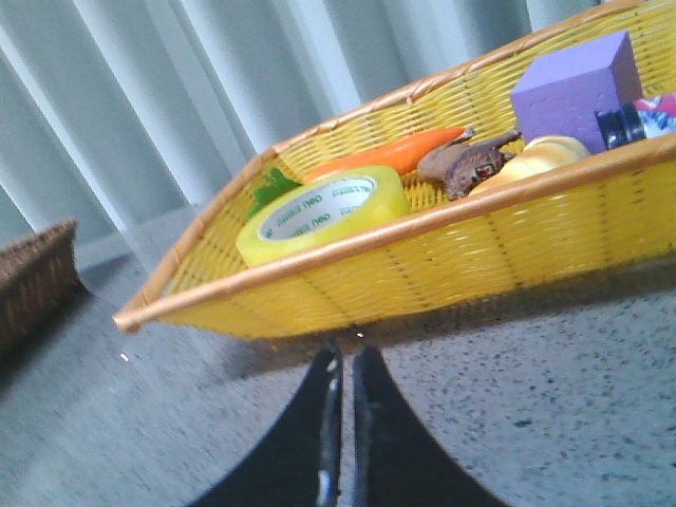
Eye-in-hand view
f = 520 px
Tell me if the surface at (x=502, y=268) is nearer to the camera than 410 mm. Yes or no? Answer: Yes.
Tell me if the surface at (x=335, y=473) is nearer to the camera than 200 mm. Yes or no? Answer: Yes.
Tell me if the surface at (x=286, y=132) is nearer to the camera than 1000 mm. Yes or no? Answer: Yes.
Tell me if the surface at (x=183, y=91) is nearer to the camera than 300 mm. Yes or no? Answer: No.
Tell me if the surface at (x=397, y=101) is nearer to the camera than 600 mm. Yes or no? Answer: Yes.
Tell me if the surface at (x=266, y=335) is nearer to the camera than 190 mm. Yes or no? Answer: No.
